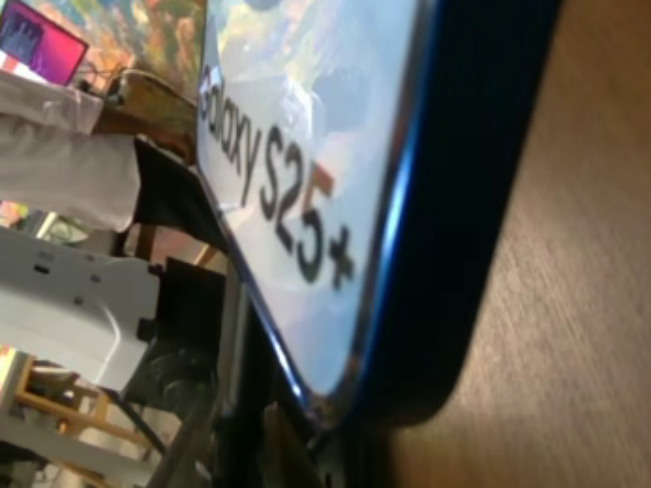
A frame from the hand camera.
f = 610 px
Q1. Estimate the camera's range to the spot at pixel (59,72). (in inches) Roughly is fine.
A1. Somewhere near 93 inches.

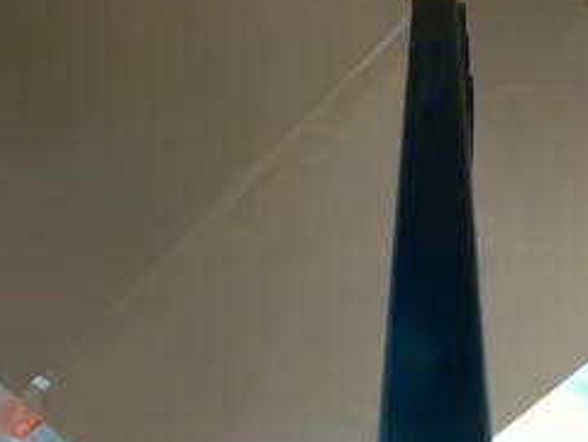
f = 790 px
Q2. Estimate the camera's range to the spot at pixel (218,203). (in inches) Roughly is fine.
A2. Somewhere near 33 inches.

